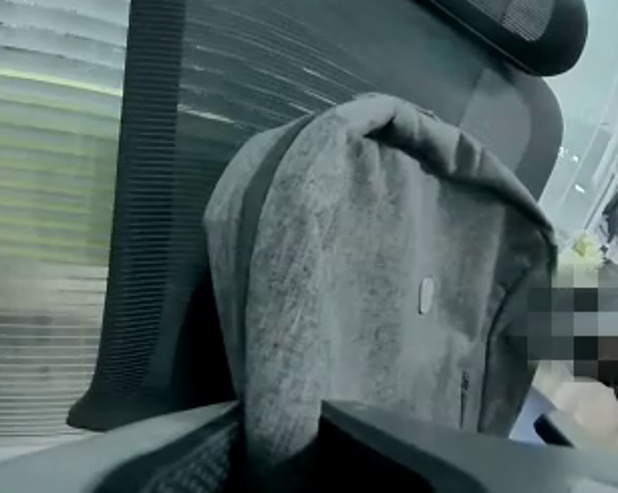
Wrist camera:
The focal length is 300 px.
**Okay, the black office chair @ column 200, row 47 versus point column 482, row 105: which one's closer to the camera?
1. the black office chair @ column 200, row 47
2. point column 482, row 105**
1

